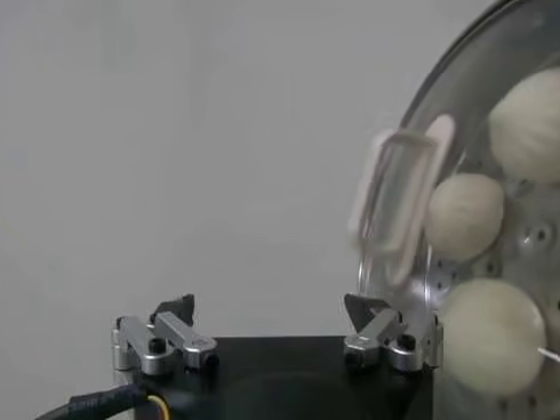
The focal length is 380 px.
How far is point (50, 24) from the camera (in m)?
0.56
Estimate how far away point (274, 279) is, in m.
0.58
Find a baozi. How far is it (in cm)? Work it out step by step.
Location: (550, 121)
Endpoints: (550, 69), (550, 182)
Size in pixels = 182 - 69 = 113 px
Physical size ≈ 7.3 cm
Distance from the camera = focal length * physical size / size in pixels = 380 * 7.3 / 113 = 24.5 cm
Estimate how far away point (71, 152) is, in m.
0.57
